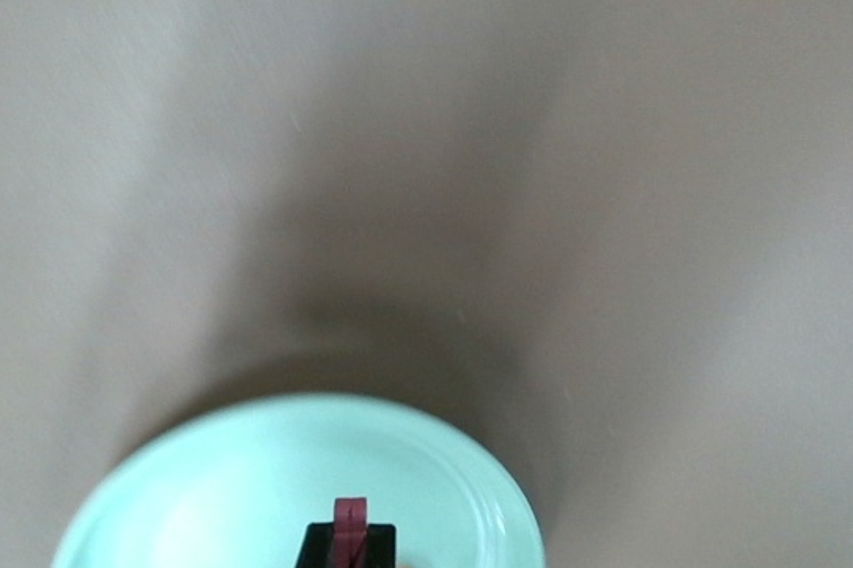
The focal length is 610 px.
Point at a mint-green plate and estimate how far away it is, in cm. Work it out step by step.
Pixel: (199, 521)
Endpoints: (67, 532), (525, 497)
Span in pixels = sqrt((525 - 67)^2 + (532 - 497)^2) = 459 px
Actual span: about 17.1 cm
Depth = focal length * actual span / span in pixels = 610 * 17.1 / 459 = 22.7 cm
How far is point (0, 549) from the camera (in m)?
0.24
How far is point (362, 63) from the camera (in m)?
0.20
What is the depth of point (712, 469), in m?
0.29
